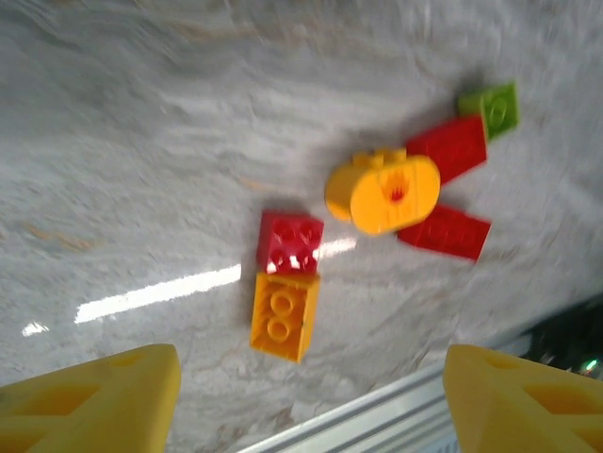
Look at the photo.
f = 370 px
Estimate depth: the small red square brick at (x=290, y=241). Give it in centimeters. Maybe 20.4 centimeters.
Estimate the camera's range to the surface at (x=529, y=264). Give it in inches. Somewhere near 13.2 inches.
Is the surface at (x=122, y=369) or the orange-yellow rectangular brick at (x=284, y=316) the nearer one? That's the surface at (x=122, y=369).
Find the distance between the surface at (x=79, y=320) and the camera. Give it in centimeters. Looks like 18.9 centimeters.
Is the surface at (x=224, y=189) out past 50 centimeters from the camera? no
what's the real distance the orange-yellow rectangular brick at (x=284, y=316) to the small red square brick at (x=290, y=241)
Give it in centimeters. Just about 4.4 centimeters.
